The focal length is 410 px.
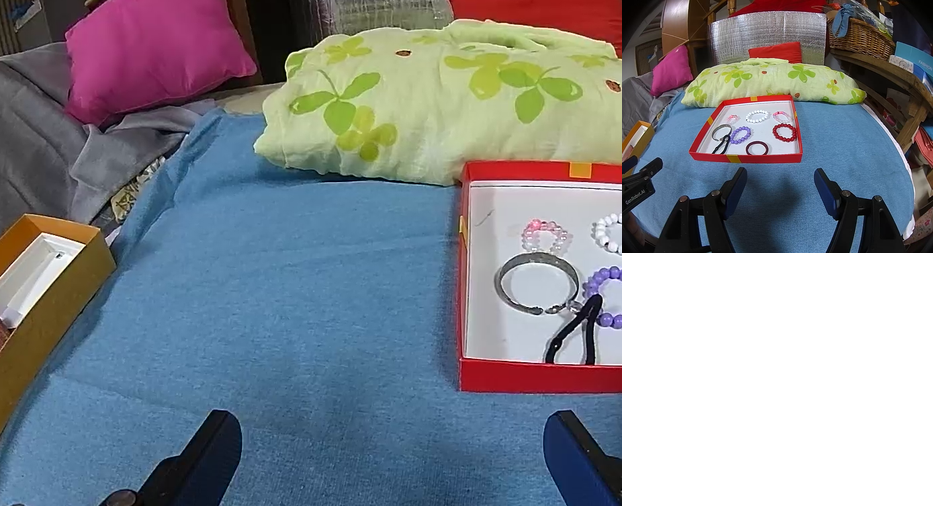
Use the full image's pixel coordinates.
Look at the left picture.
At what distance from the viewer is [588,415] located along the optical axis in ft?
0.591

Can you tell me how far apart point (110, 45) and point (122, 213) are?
384 millimetres

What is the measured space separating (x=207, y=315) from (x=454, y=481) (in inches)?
9.36

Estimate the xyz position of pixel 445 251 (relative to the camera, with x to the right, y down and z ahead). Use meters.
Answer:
(0.111, -0.003, 0.329)

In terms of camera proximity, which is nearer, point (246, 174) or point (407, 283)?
point (407, 283)

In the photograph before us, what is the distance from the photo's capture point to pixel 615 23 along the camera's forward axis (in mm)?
599

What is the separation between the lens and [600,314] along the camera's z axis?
0.224m

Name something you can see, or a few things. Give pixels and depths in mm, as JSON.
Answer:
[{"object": "pink cushion", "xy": [155, 34], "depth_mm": 665}]

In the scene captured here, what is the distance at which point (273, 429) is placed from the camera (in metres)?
0.237

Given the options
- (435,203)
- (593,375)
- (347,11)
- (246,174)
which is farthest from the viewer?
(347,11)

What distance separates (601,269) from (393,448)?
0.204 m

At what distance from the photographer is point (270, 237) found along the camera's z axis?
41.6 centimetres

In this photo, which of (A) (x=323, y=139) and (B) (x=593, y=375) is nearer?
(B) (x=593, y=375)

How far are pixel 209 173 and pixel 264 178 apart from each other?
0.087m

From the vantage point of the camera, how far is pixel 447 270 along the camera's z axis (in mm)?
310

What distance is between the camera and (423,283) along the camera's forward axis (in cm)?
30.6

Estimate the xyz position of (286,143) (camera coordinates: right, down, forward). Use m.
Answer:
(-0.030, -0.121, 0.452)

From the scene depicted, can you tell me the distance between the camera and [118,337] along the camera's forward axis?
1.162ft
